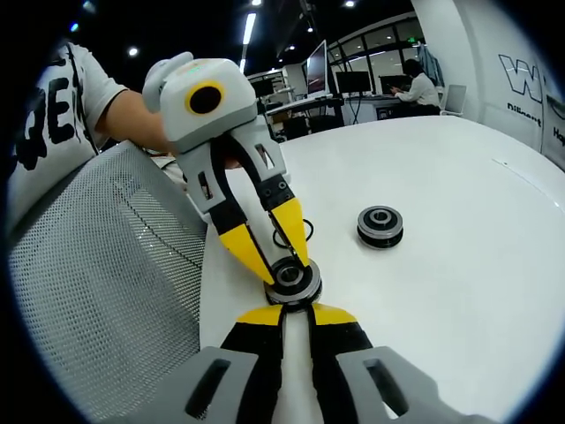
Input: Can you measure pixel 183,197 to pixel 265,141, in cm? Just the number.
Output: 19
Input: Hey, which is nearer the camera, pixel 183,197 or pixel 222,118?
Output: pixel 222,118
Input: is pixel 330,138 further away than 100 cm from cam
(yes/no)
Output: no
Input: When you look at this photo, can you tell me which of the two, pixel 329,94 or pixel 243,99, is positioned farther away from the camera that took it?
Output: pixel 329,94
Input: Can you tell me whether pixel 265,141 or pixel 356,314 is closer to the camera?
Output: pixel 356,314
Input: How far apart, point to point, are pixel 329,94 and pixel 356,314, in cm? Just the number.
Output: 73
